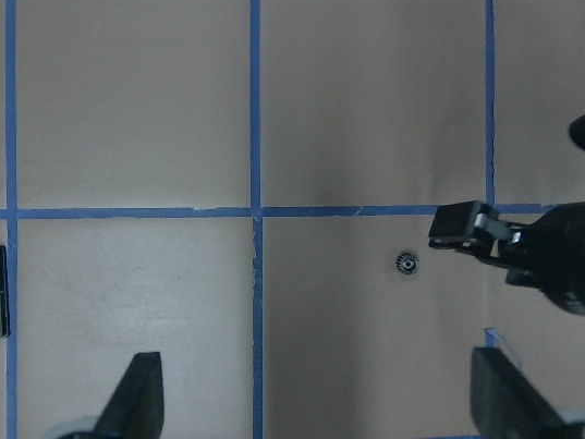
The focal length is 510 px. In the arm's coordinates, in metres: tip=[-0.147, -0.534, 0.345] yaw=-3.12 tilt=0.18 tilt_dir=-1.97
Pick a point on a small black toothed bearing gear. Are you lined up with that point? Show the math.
Small black toothed bearing gear: at (407, 259)
Where the gripper would land: (264, 255)
Error right in the image ~ 0.146 m
Error up in the image ~ -0.008 m
Image right, in the arm's axes = (cos(yaw), sin(yaw)) = (cos(-3.12), sin(-3.12)) = (-1.000, -0.022)
Image up, in the arm's axes = (-sin(yaw), cos(yaw)) = (0.022, -1.000)
Move = error right * image right + error up * image up = 0.146 * (-1.000, -0.022) + (-0.008) * (0.022, -1.000) = (-0.146, 0.005) m
Target = tip + move = (-0.147, -0.534) + (-0.146, 0.005) = (-0.293, -0.529) m
Length of the move = sqrt((-0.146)**2 + 0.005**2) = 0.146 m
Lined up (within 0.02 m)? 0.146 >= 0.02, so no
